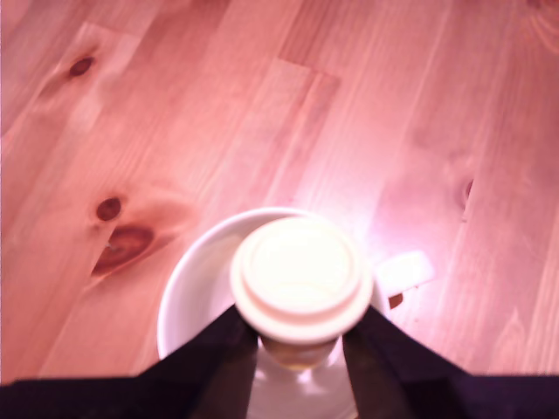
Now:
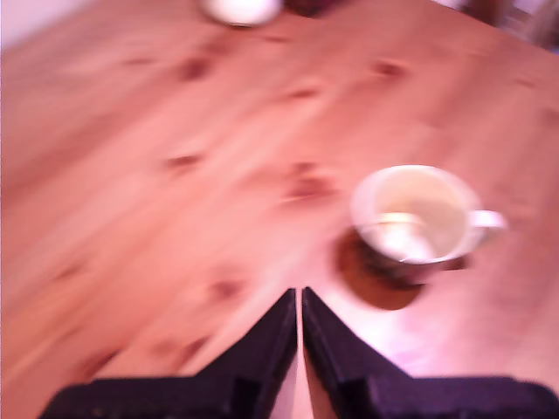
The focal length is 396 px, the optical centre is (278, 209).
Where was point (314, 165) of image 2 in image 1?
[128, 196]
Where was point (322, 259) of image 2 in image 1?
hidden
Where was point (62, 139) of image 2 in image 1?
out of view
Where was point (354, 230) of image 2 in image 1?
hidden
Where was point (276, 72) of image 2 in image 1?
[27, 44]
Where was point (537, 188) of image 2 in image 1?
[476, 118]
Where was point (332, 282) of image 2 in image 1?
hidden
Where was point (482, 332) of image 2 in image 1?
hidden
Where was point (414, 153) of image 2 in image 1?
[279, 120]
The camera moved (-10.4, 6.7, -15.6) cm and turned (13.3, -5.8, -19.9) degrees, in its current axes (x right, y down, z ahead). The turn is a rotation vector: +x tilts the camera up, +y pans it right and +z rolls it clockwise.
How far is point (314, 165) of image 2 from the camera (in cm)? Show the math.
Match in image 1: (128, 196)
Lens distortion: small
Corrected for the turn = (128, 196) rotated by (-13.3, 5.8, 19.9) degrees = (168, 243)
Shift in x = 168 - 314 = -146 px
Pixels from centre = 168 - 278 = -110 px
Depth = (focal length · move right - pixels from centre · move ahead) / shift = (396 · (-10.4) - (-110) · (-15.6)) / (-146) = (-4118.4 - 1716) / (-146) = -5834.4 / (-146) = 40.0 cm
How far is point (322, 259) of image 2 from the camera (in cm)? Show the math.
Match in image 1: hidden, so can't triangulate
Estimated depth ≈ 35.0 cm
